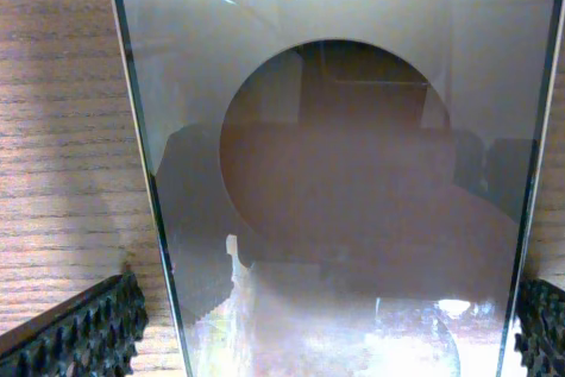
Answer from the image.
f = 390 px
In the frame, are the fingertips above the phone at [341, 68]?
No.

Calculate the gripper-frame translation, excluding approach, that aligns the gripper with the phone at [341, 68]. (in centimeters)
For a straight-on approach to the phone, shift the end effector 0.2 cm to the right and 5.6 cm up.

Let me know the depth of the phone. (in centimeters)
Measured from the camera, the phone is 7.3 cm away.

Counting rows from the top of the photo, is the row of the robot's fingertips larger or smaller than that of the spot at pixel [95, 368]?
The row number is smaller for the robot's fingertips.

